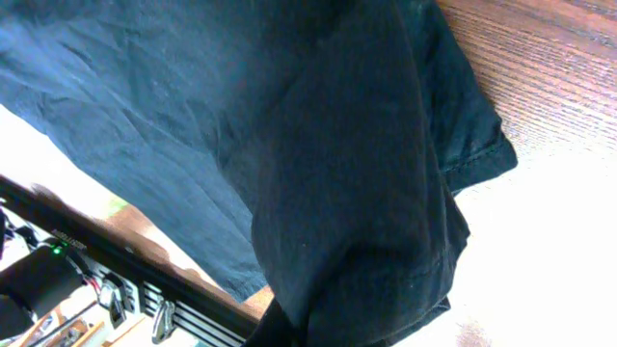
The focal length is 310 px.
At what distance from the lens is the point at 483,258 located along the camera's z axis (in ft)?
0.621

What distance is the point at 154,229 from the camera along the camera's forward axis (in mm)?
313

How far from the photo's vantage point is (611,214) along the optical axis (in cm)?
15.2

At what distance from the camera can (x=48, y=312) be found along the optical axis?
31.9cm

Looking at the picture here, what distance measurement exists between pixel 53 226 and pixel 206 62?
0.312 metres

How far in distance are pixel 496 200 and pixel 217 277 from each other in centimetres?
24.7

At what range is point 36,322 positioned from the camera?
0.989 ft

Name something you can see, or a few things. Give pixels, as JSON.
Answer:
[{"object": "bunched navy cloth", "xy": [336, 193]}]

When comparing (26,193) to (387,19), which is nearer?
(387,19)

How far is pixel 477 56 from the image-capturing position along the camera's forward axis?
0.466 feet

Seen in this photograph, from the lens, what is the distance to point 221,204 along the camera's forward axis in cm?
24.9

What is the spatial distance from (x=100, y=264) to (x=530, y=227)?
388 mm

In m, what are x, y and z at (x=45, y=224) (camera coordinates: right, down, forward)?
(-0.296, 0.059, 0.353)

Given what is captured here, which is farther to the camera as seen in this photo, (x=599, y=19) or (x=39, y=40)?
(x=39, y=40)

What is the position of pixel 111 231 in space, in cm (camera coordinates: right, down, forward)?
(-21.9, 6.7, 35.0)

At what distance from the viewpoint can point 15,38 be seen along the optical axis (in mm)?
232

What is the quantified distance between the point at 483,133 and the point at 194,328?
1.123 ft

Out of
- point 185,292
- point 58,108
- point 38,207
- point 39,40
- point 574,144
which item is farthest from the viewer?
point 38,207
